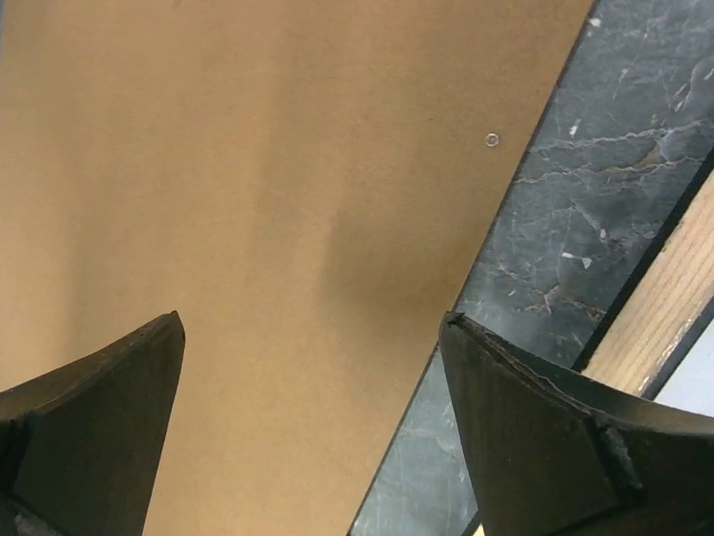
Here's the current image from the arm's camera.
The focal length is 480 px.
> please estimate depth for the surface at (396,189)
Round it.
19 centimeters
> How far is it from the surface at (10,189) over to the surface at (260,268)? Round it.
20 centimeters
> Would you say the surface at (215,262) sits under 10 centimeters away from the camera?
no
